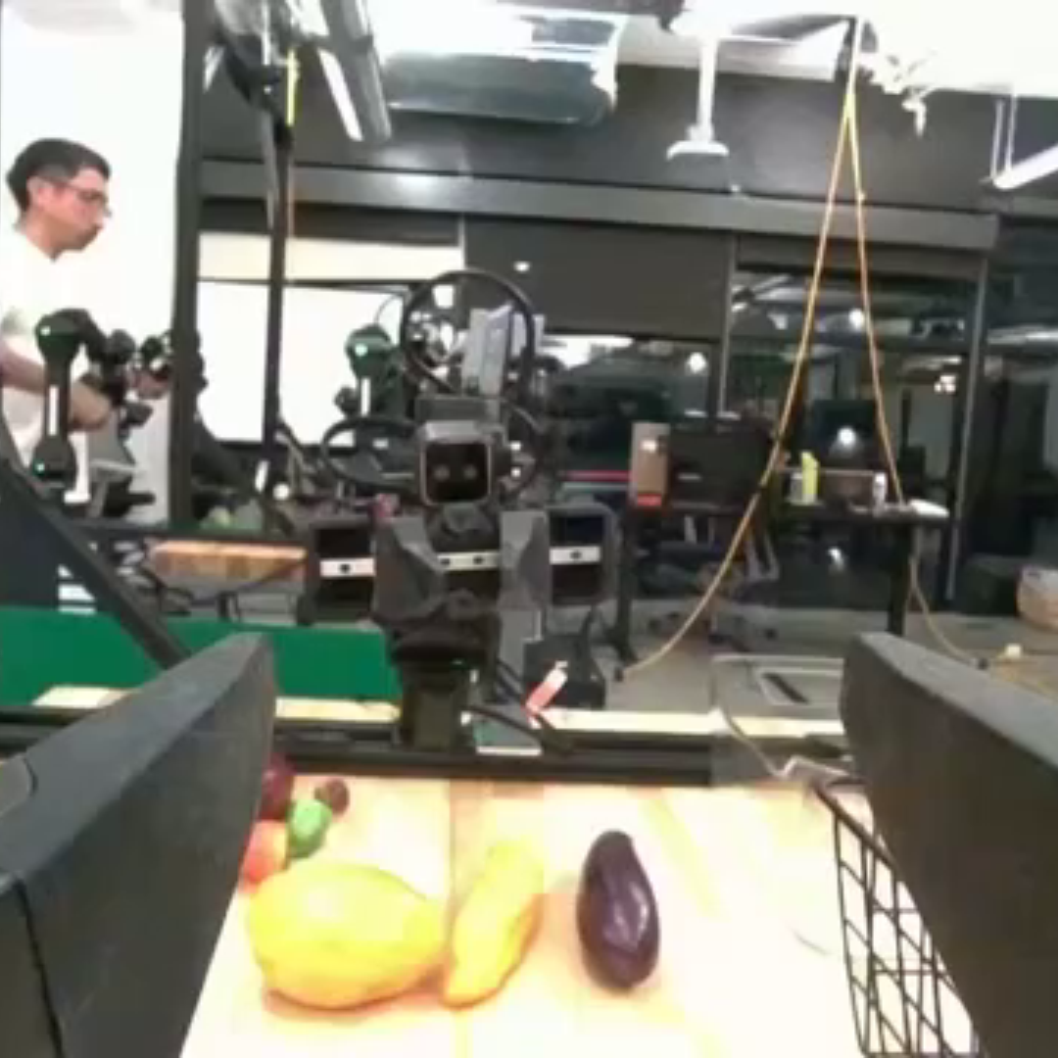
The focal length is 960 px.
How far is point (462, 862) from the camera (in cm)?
60.5
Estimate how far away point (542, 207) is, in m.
4.591
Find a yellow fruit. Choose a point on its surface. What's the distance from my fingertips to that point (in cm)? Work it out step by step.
Where the fingertips would meet: pixel (581, 684), depth ~ 10.9 cm
Yellow fruit: pixel (342, 924), depth ~ 43.7 cm
Ahead = object depth - fingertip depth = 43.7 - 10.9 = 32.8 cm
Right of the fingertips ~ -7.8 cm
Down from the fingertips ~ 16.7 cm
Straight-line distance = sqrt(ahead**2 + right**2 + down**2) = sqrt(32.8**2 + (-7.8)**2 + 16.7**2) = 37.6 cm
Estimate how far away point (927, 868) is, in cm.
9.3
